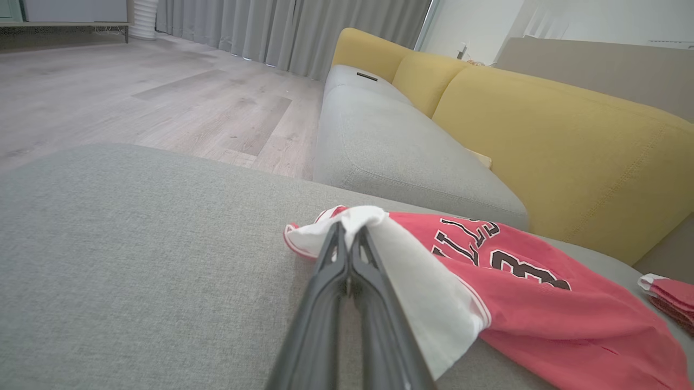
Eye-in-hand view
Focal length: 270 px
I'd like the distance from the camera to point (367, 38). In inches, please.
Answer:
98.2 inches
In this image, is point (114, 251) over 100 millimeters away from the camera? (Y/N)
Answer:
Y
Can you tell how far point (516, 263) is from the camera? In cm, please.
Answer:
31.2 centimeters
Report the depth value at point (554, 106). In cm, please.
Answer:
78.0 centimeters
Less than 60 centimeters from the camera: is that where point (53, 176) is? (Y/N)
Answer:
Y
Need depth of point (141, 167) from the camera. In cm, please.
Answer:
30.1 centimeters
